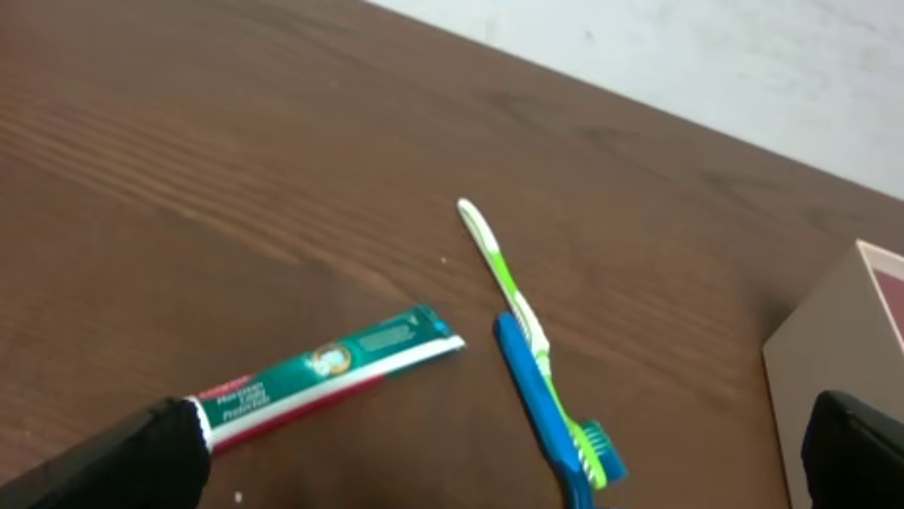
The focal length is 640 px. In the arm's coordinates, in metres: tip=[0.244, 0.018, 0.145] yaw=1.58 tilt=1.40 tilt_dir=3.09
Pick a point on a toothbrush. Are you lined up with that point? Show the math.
Toothbrush: at (599, 459)
Where the gripper would land, going straight down: below the image
Gap right in the image: about 0.099 m
Gap up in the image: about 0.097 m
Image right, in the arm's axes = (cos(yaw), sin(yaw)) = (cos(1.58), sin(1.58)) = (-0.009, 1.000)
Image up, in the arm's axes = (-sin(yaw), cos(yaw)) = (-1.000, -0.009)
Move = gap right * image right + gap up * image up = 0.099 * (-0.009, 1.000) + 0.097 * (-1.000, -0.009) = (-0.098, 0.098) m
Target = tip + move = (0.244, 0.018) + (-0.098, 0.098) = (0.146, 0.116) m
Distance to move = sqrt((-0.098)^2 + 0.098^2) = 0.139 m
Lined up (within 0.02 m)? 0.139 >= 0.02, so no
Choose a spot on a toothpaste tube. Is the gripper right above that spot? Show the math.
Toothpaste tube: at (254, 404)
Where the gripper would land, going straight down: below the image
Gap right in the image: about -0.045 m
Gap up in the image: about 0.086 m
Image right, in the arm's axes = (cos(yaw), sin(yaw)) = (cos(1.58), sin(1.58)) = (-0.009, 1.000)
Image up, in the arm's axes = (-sin(yaw), cos(yaw)) = (-1.000, -0.009)
Move = gap right * image right + gap up * image up = -0.045 * (-0.009, 1.000) + 0.086 * (-1.000, -0.009) = (-0.086, -0.046) m
Target = tip + move = (0.244, 0.018) + (-0.086, -0.046) = (0.158, -0.028) m
Distance to move = sqrt((-0.086)^2 + (-0.046)^2) = 0.098 m
Lined up (within 0.02 m)? 0.098 >= 0.02, so no
